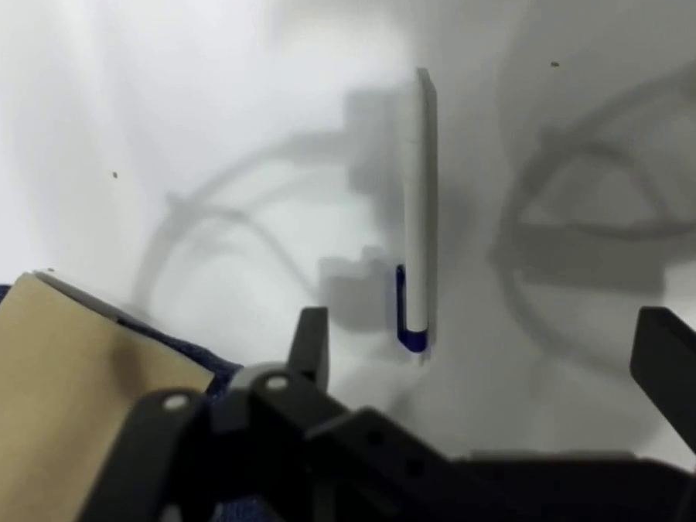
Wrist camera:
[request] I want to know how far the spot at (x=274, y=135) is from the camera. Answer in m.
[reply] Approx. 0.249 metres
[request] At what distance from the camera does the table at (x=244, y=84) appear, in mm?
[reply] Approx. 241 millimetres
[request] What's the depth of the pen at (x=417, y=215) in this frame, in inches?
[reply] Approx. 10.2 inches
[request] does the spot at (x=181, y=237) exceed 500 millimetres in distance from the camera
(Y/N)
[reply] N
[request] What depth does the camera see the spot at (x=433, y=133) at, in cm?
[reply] Approx. 24.5 centimetres
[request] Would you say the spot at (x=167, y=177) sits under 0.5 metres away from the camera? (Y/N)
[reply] Y
